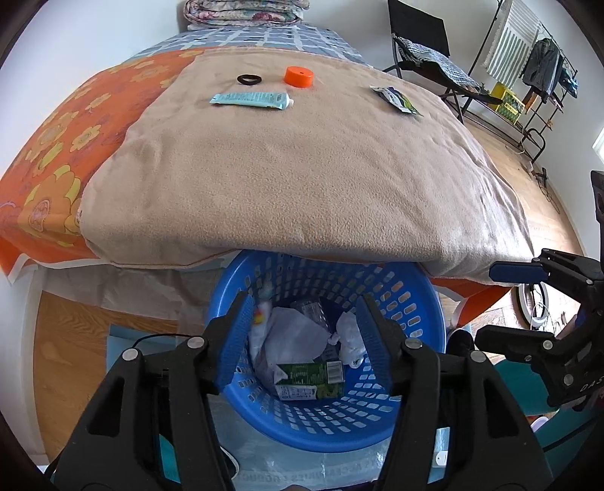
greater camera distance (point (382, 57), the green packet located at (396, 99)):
point (382, 57)
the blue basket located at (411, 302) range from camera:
27 centimeters
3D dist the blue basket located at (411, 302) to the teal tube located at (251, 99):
33 centimeters
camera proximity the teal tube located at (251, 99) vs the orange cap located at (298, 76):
the teal tube
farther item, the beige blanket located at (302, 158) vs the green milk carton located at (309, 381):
the green milk carton
